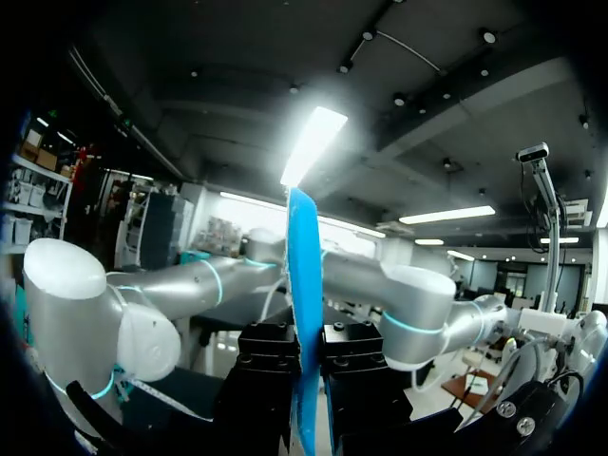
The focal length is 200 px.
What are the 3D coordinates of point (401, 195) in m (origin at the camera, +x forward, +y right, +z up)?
(4.932, 2.364, 1.080)

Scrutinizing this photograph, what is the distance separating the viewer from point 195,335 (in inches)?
44.24

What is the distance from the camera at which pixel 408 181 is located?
13.388 ft

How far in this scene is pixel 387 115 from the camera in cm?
235.9

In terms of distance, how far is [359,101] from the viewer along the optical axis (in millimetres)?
2224

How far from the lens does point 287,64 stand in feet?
5.699

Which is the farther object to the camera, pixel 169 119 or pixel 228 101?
pixel 169 119

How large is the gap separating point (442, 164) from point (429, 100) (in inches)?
75.87

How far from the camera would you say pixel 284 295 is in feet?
7.402

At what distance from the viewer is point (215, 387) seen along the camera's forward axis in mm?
492

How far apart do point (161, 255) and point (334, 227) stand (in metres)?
5.746

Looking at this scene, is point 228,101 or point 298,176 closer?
point 228,101

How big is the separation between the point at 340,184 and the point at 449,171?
253.7 cm

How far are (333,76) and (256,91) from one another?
1.209 m

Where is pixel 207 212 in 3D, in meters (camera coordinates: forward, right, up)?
(6.312, -3.680, 0.815)

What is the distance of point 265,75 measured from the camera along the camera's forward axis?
1958mm

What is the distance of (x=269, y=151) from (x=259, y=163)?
0.914 meters

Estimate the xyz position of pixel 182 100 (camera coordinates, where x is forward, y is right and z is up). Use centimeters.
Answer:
(199.5, -193.3, 201.6)

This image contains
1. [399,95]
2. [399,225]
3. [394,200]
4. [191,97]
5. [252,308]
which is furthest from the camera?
[399,225]

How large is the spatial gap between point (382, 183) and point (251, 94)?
359.0 centimetres

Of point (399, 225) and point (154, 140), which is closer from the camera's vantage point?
point (154, 140)

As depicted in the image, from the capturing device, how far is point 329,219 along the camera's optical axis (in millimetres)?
6676

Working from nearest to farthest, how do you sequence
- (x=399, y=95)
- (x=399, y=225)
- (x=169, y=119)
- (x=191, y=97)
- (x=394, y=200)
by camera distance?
(x=399, y=95) < (x=191, y=97) < (x=169, y=119) < (x=394, y=200) < (x=399, y=225)
